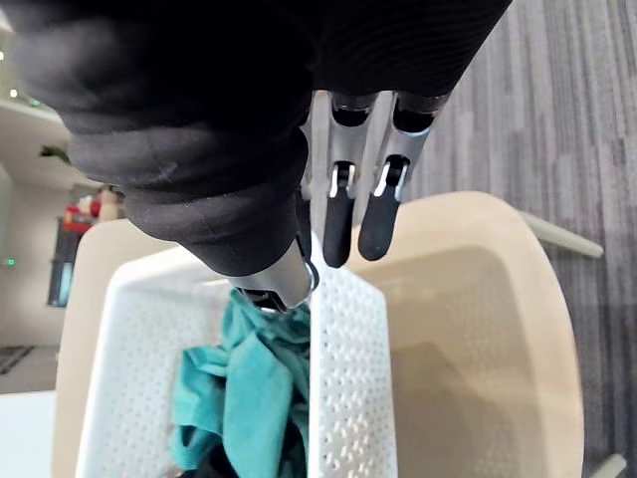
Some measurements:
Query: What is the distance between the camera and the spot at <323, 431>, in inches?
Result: It's 6.5 in away.
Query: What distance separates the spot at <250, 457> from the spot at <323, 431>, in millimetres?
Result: The distance is about 67 mm.
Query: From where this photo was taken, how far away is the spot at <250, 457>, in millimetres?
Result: 197 mm, roughly.
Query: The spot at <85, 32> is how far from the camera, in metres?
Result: The camera is 0.035 m from the spot at <85, 32>.
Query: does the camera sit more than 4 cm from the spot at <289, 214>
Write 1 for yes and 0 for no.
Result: 1
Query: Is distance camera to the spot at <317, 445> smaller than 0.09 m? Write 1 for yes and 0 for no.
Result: 0
